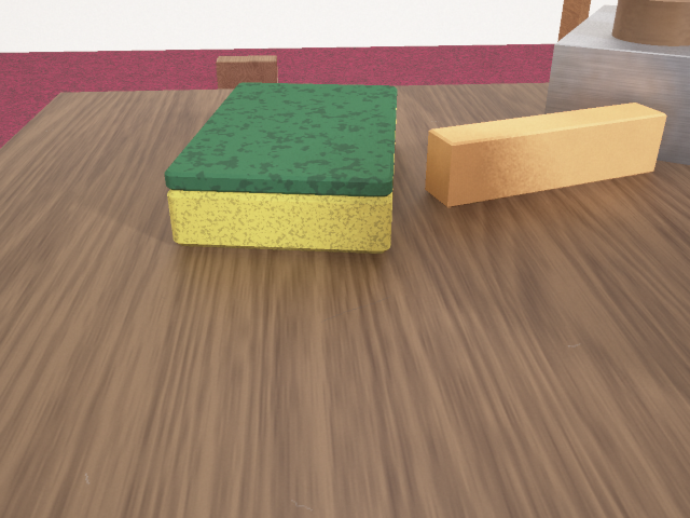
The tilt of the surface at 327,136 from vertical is 90°.
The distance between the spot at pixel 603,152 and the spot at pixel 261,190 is 13.7 cm.
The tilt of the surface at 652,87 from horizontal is 90°.
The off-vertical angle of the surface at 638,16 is 0°.
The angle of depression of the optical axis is 29°.
